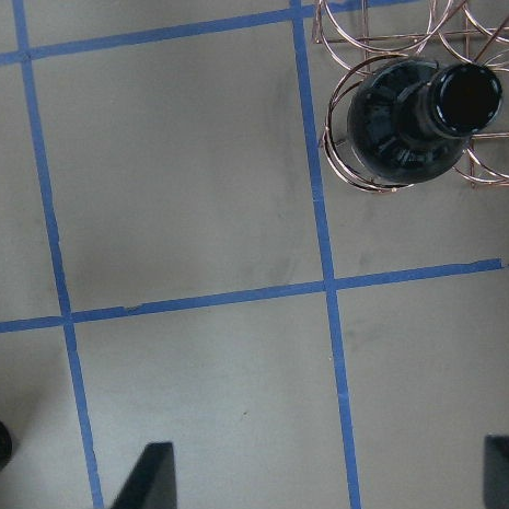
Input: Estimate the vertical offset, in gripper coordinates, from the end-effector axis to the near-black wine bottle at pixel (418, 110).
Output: Shift 119 millimetres up.
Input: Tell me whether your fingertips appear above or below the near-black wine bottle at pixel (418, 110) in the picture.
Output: In the picture, the fingertips are below the near-black wine bottle at pixel (418, 110).
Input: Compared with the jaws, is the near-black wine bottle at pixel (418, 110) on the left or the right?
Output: I'm going with right.
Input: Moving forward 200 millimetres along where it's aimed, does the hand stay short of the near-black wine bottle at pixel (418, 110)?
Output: nope
